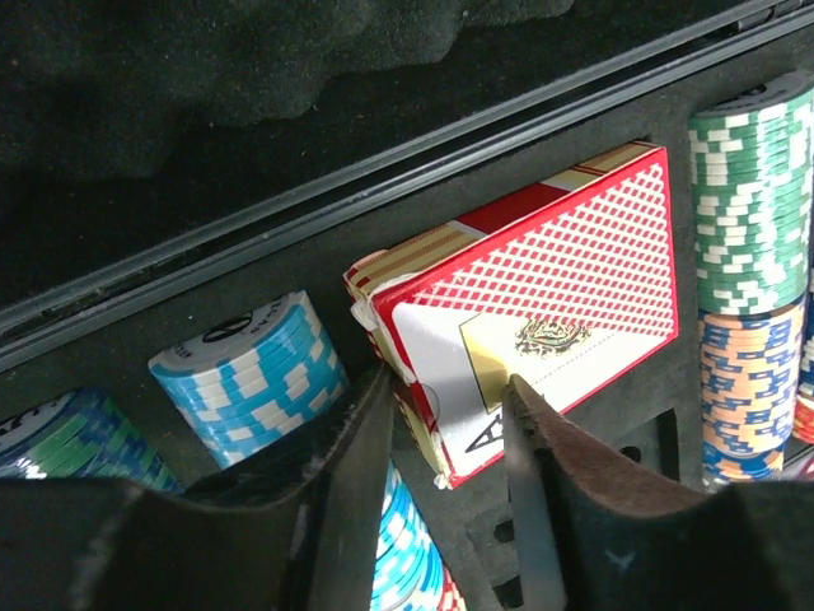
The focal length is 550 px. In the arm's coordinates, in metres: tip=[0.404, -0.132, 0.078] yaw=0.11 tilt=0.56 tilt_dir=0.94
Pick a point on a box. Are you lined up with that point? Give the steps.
Box: pixel (528, 292)
Going straight down, the gripper lands at: (444, 376)
Offset right in the image ≈ 0.021 m
Offset up in the image ≈ 0.024 m
Image right, in the arm's axes = (cos(yaw), sin(yaw)) = (cos(0.11), sin(0.11)) = (0.994, 0.110)
Image up, in the arm's axes = (-sin(yaw), cos(yaw)) = (-0.110, 0.994)
Move = offset right × image right + offset up × image up = 0.021 × (0.994, 0.110) + 0.024 × (-0.110, 0.994) = (0.018, 0.026) m
Goal = tip + move = (0.404, -0.132) + (0.018, 0.026) = (0.422, -0.106) m
Distance to move = √(0.018² + 0.026²) = 0.032 m
Lined up (within 0.02 m)? 0.032 ≥ 0.02, so no
